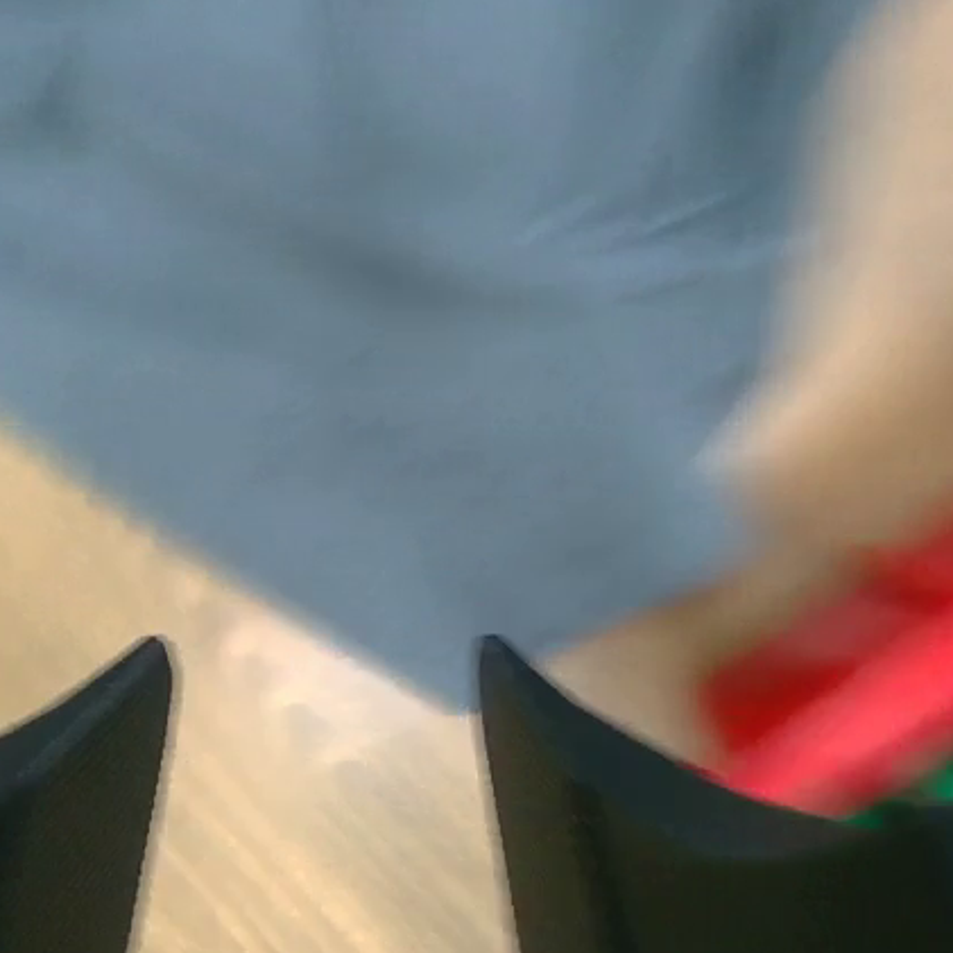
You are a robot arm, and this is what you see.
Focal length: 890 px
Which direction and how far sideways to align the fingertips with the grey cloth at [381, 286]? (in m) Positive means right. 0.014
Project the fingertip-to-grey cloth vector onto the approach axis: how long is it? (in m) 0.117
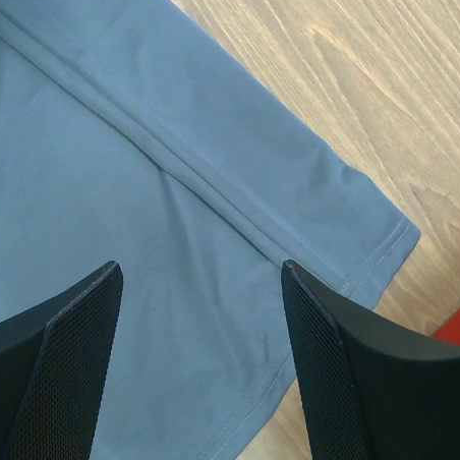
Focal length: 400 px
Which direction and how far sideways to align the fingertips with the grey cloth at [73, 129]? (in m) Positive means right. -0.087
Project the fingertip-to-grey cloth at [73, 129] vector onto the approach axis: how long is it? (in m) 0.134
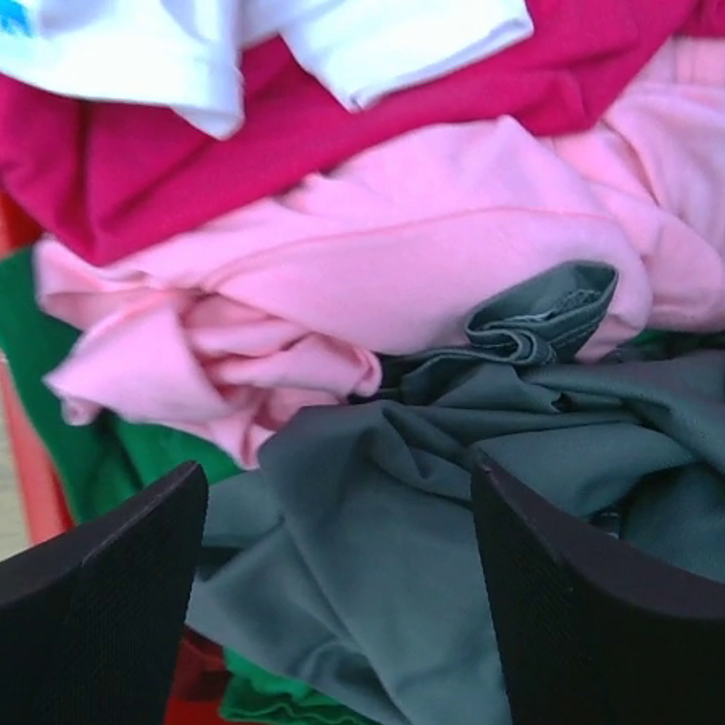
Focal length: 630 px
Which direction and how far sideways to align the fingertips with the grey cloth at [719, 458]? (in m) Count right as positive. 0.102
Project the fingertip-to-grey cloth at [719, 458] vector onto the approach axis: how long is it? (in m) 0.013
